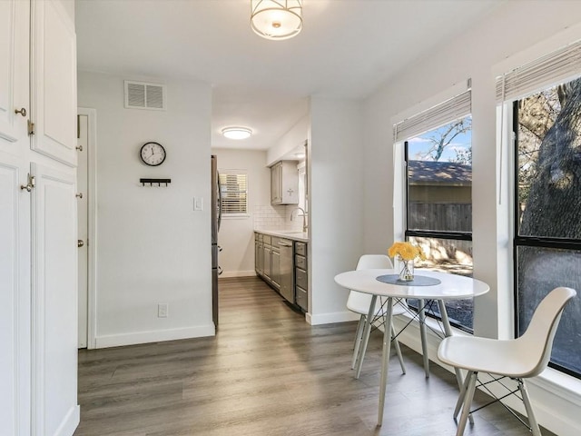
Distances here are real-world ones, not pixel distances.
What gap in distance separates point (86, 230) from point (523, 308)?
3.38 meters

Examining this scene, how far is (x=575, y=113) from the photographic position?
70.0 inches

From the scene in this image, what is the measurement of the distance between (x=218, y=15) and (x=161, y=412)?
97.0 inches

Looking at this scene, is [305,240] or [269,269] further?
[269,269]

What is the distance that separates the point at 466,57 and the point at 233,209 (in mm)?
4861

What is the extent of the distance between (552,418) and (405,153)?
2211 mm

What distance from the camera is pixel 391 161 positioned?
10.6 feet

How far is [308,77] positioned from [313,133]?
0.63 meters

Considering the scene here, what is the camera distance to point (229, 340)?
3.14 m

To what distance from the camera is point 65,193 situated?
5.44ft

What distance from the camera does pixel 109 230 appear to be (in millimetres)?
3012

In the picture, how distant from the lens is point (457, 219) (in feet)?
8.30

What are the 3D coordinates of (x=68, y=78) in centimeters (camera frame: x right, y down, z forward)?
(-112, -70, 168)

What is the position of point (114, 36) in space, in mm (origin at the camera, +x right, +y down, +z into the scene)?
(-1257, -1296, 2389)

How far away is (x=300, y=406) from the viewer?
79.4 inches

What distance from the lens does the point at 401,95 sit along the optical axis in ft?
10.0

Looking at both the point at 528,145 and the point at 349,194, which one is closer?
the point at 528,145

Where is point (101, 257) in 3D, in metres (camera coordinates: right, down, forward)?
(-1.70, 0.35, 2.99)

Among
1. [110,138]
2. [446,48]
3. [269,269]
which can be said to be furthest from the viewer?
[269,269]

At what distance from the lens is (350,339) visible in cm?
312

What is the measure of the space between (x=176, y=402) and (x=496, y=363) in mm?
1798

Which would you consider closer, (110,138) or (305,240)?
(110,138)

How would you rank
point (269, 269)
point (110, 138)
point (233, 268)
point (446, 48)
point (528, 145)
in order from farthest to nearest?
point (233, 268), point (269, 269), point (110, 138), point (446, 48), point (528, 145)
